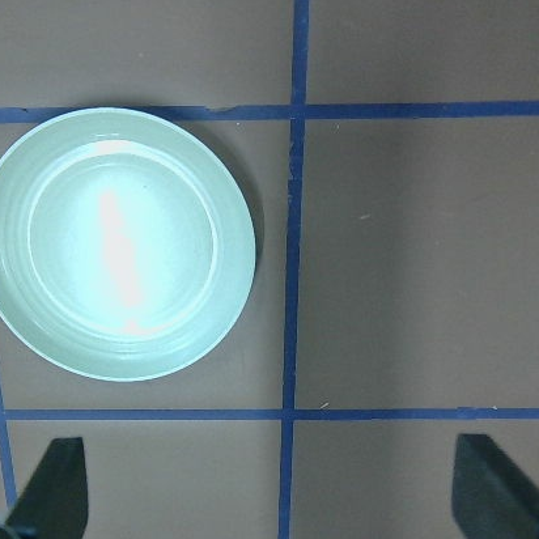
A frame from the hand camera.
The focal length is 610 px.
fingers to the plate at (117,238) forward along the tool axis	293 millimeters
required vertical TCP shift to the plate, wrist frame	22 millimeters up
lateral correction for the plate	Left
